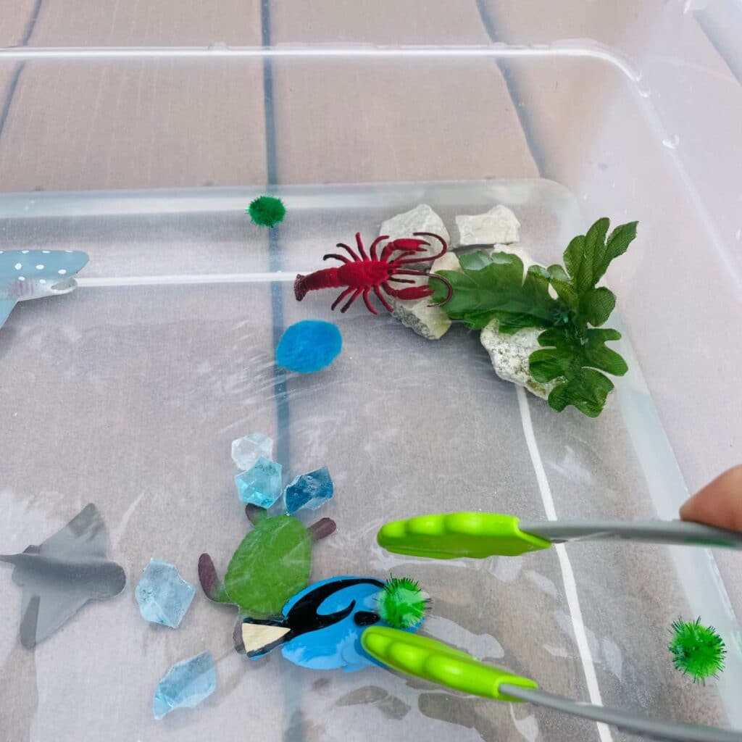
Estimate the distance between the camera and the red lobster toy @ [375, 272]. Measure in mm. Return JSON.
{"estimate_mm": 488}
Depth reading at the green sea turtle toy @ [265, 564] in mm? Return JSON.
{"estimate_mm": 433}
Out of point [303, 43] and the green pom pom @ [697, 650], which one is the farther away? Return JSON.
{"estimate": "point [303, 43]"}
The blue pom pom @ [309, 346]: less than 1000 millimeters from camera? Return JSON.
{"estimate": true}
